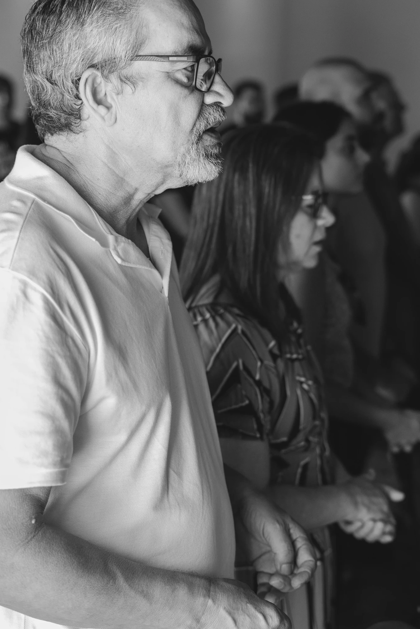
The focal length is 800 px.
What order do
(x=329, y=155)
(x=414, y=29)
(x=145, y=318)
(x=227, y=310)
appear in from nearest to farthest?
1. (x=145, y=318)
2. (x=227, y=310)
3. (x=329, y=155)
4. (x=414, y=29)

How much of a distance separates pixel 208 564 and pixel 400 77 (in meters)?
7.62

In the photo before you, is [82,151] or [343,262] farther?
[343,262]

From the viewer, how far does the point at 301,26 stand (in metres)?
8.73

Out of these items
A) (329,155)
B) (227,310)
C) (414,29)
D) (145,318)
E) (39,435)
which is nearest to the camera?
(39,435)

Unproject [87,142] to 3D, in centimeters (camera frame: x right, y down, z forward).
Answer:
(-16, -22, 100)

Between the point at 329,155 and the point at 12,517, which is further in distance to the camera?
the point at 329,155

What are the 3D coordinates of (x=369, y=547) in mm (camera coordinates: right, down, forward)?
(578, 845, 2934)

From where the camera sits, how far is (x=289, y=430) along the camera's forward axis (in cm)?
161

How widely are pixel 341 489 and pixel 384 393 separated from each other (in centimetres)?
106

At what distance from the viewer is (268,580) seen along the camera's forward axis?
1.21m

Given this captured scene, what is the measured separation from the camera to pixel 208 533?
1.02 metres

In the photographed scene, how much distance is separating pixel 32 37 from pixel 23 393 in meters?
0.49

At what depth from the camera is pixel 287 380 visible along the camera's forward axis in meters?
1.60

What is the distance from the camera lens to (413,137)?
305 inches

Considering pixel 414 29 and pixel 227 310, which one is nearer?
pixel 227 310

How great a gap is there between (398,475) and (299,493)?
0.84m

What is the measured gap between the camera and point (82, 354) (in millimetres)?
839

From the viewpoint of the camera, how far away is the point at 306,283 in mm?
2143

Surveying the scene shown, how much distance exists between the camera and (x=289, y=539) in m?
1.27

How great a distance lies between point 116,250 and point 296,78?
8344 millimetres

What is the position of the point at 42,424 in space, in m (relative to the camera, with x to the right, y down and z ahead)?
(-0.16, 0.11, 0.78)

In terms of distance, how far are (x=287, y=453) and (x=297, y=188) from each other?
0.56 meters
